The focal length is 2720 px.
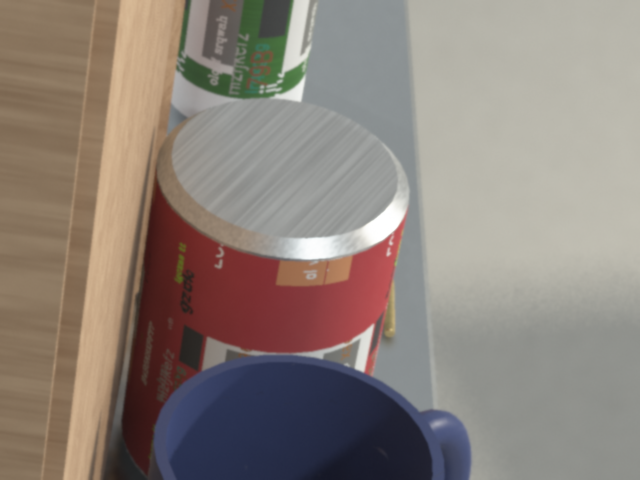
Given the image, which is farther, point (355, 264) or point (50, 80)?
point (355, 264)

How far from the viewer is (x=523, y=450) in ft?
7.020

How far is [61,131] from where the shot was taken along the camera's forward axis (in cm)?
46.5

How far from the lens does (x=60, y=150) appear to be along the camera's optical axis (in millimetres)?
467

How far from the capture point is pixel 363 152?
31.32 inches

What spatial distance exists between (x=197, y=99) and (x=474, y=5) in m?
1.671

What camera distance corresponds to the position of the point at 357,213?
77.3 cm

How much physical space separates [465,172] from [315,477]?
1.687m

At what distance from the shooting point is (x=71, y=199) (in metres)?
0.474

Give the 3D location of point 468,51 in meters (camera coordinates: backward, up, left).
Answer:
(-2.562, 0.178, -0.140)

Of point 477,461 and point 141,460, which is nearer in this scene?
point 141,460

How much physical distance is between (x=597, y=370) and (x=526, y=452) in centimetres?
12.6

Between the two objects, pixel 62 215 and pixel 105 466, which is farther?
pixel 105 466

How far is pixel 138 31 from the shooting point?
55.4 cm

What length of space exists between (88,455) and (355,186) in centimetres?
16.0

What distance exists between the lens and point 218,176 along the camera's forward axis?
0.777 meters

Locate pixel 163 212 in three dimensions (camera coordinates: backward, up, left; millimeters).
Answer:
(-776, 8, 45)
